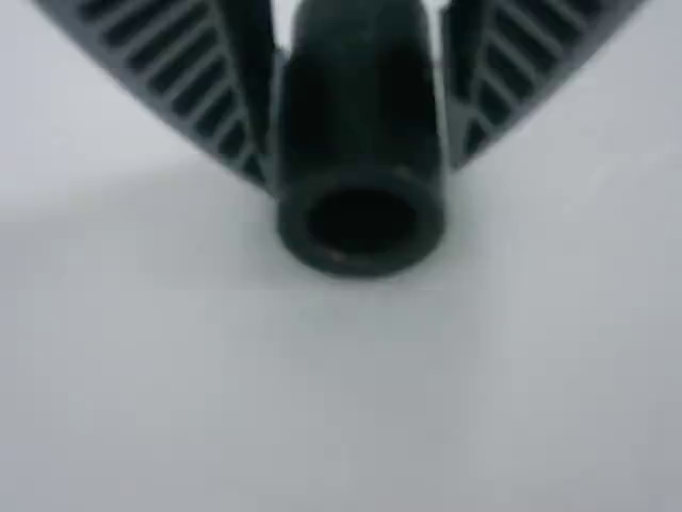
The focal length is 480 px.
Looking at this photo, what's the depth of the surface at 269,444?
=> 16.1 centimetres.
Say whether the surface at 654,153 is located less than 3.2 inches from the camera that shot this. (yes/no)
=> No.
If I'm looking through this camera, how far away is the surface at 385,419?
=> 16.0 centimetres.
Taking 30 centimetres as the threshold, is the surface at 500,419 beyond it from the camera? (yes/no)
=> No.
